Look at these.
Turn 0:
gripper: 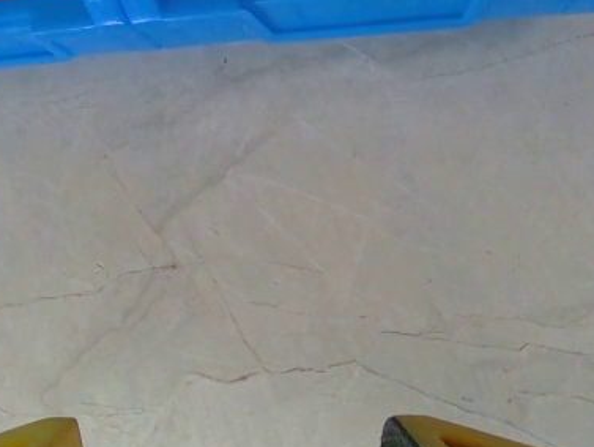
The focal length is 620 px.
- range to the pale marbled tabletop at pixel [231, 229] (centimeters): 25.5
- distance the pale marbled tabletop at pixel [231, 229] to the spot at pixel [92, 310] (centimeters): 7.3
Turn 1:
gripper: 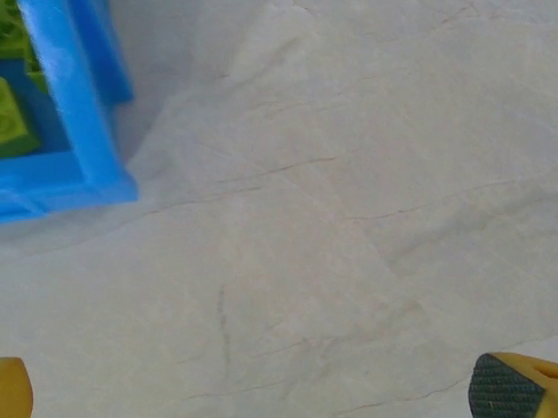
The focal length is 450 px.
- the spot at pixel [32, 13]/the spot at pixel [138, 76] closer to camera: spot at pixel [32, 13]
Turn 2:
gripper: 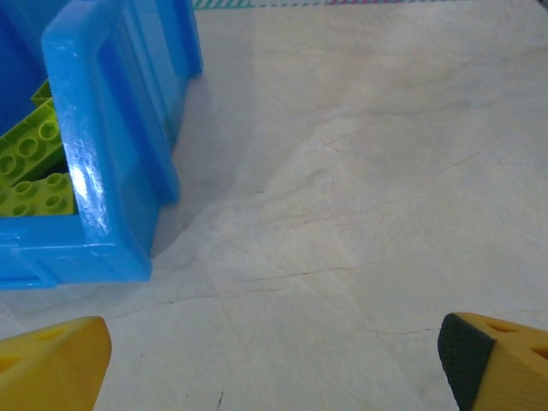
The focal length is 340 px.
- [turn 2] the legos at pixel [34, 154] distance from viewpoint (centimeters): 19.9
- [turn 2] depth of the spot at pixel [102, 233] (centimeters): 11.9
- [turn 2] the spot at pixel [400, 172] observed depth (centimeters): 21.0
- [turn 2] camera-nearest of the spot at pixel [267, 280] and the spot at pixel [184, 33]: spot at pixel [267, 280]
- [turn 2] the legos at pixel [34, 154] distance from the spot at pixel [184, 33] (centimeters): 14.0
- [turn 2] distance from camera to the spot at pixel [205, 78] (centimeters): 28.3
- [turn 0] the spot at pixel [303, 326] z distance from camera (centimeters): 24.8
